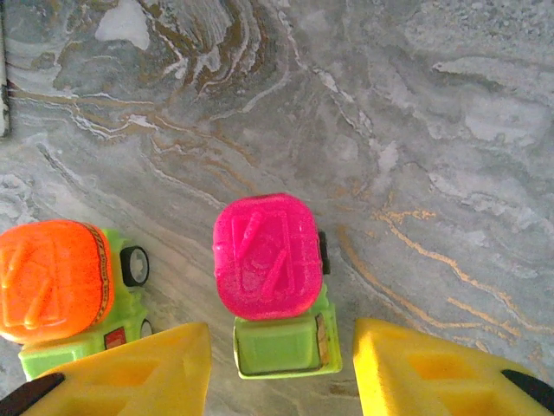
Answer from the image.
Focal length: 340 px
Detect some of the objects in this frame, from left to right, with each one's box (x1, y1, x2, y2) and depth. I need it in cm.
- orange and green toy truck: [0, 219, 151, 380]; 8.0 cm
- pink and green toy truck: [213, 194, 342, 379]; 7.8 cm

